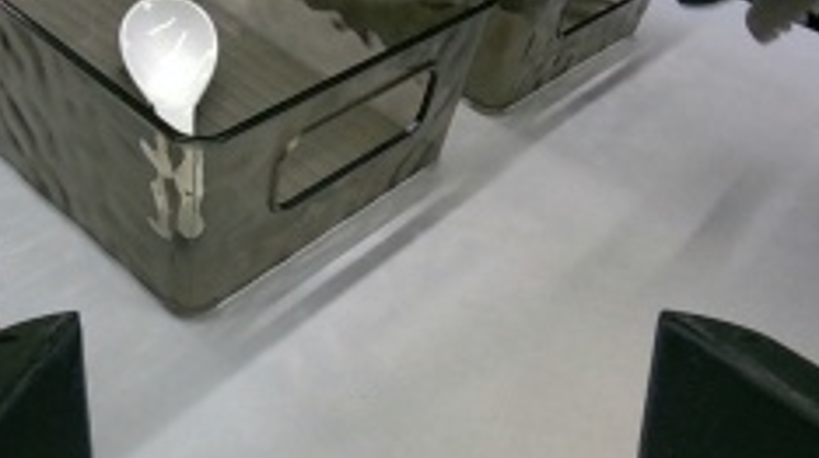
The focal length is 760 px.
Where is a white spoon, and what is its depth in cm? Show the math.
Location: (166, 50)
Edge pixels: (124, 64), (215, 64)
Apparent size = 215 - 124 = 91 px
Actual size ≈ 3.9 cm
Depth = focal length × actual size / apparent size = 760 × 3.9 / 91 = 32.6 cm
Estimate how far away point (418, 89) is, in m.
0.312
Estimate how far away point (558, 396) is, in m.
0.258
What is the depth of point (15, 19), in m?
0.230
